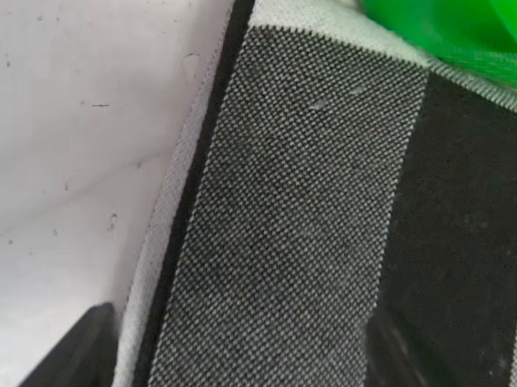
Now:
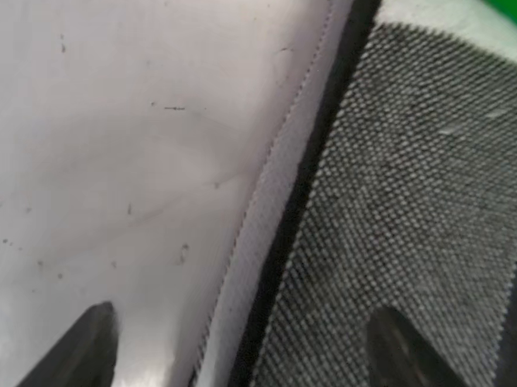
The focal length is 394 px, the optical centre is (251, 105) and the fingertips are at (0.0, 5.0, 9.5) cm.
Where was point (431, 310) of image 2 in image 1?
[315, 251]
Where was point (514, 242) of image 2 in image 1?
[387, 195]
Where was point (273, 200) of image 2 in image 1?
[182, 173]
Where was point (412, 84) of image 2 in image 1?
[283, 71]
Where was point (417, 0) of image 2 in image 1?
[281, 6]
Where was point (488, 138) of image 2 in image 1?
[353, 111]
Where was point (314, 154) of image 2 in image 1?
[208, 131]
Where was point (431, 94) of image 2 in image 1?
[300, 78]
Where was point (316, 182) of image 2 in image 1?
[210, 152]
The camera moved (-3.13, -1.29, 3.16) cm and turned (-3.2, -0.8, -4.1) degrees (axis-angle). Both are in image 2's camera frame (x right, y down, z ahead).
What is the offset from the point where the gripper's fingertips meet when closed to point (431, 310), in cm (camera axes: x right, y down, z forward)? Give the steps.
Same point in image 1: (315, 251)
Lens distortion: small
With the camera's turn undone = (315, 251) rotated by (3.2, 0.8, 4.1) degrees = (310, 231)
Parallax in x = 310 - 431 = -121 px
Pixels from centre = 310 - 251 = 59 px
Depth = (focal length * move right - pixels from centre * move ahead) / parallax = (394 * (-3.13) - 59 * 3.16) / (-121) = (-1233.22 - 186.44) / (-121) = -1419.66 / (-121) = 11.7 cm
Right of the camera ~ 5.4 cm
Down from the camera ~ 5.7 cm
Offset = (right, down, depth) - fingertips = (5.4, 5.7, 11.7) - (0.0, 5.0, 9.5) = (5.4, 0.7, 2.2) cm
Between the fingers? no
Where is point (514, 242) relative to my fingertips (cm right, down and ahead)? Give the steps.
Same point in image 1: (387, 195)
Lens distortion: small
With the camera's turn undone = (387, 195) rotated by (3.2, 0.8, 4.1) degrees = (386, 182)
Parallax in x = 386 - 514 = -128 px
Pixels from centre = 386 - 251 = 135 px
Depth = (focal length * move right - pixels from centre * move ahead) / parallax = (394 * (-3.13) - 135 * 3.16) / (-128) = (-1233.22 - 426.6) / (-128) = -1659.82 / (-128) = 13.0 cm
Right of the camera ~ 8.7 cm
Down from the camera ~ 4.3 cm
Offset = (right, down, depth) - fingertips = (8.7, 4.3, 13.0) - (0.0, 5.0, 9.5) = (8.7, -0.7, 3.5) cm
Between the fingers? no
